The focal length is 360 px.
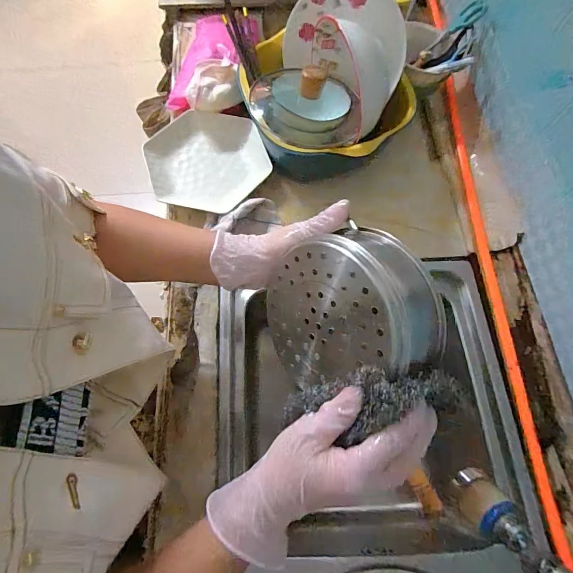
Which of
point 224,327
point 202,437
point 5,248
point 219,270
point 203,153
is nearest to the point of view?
point 5,248

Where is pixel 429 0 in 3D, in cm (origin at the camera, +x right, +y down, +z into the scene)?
(30.9, -62.7, 79.9)

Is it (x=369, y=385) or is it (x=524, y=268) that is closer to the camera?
(x=369, y=385)

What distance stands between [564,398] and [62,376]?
604mm

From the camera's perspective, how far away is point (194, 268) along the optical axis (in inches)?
15.53

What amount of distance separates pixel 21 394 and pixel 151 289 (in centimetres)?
34.1

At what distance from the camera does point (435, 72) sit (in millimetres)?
609

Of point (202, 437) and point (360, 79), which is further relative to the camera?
point (360, 79)

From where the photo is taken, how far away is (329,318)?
1.057ft

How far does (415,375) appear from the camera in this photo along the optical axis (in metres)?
0.283

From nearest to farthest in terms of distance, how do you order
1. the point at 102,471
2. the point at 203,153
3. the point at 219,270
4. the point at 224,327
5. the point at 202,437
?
1. the point at 102,471
2. the point at 219,270
3. the point at 202,437
4. the point at 224,327
5. the point at 203,153

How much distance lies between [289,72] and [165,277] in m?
0.407

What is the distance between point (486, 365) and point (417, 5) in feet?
2.567

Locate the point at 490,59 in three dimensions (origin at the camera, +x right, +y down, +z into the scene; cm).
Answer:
(33.7, -38.0, 62.0)

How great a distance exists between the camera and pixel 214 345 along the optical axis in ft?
1.721

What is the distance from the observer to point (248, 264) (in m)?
0.372

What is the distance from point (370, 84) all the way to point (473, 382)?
0.483 meters

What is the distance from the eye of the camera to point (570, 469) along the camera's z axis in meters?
0.529

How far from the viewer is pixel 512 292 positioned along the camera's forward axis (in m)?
0.596

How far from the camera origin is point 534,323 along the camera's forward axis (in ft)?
1.863

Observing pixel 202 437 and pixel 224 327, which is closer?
pixel 202 437

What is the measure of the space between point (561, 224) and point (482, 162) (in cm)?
17.7

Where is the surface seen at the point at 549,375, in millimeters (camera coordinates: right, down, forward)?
(361, 123, 541)
